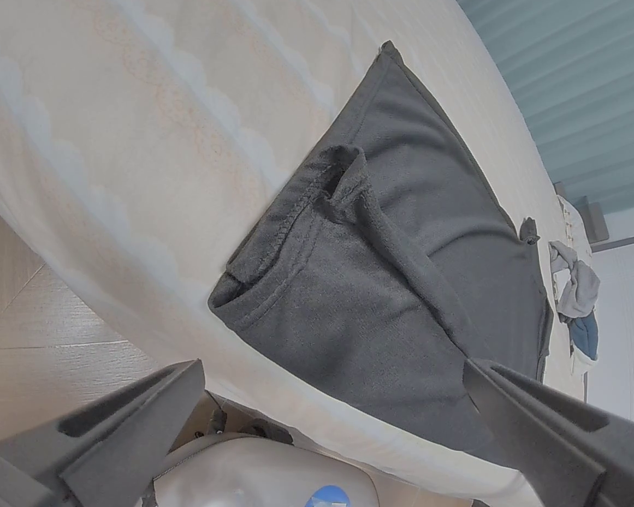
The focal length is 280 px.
- farther from viewpoint the spot at pixel x=508, y=107 vs the spot at pixel x=494, y=309: The spot at pixel x=508, y=107.
- the spot at pixel x=497, y=92 range from camera: 71.1 cm.
- nearer to lens (the spot at pixel x=261, y=131 / the spot at pixel x=462, y=244): The spot at pixel x=261, y=131.
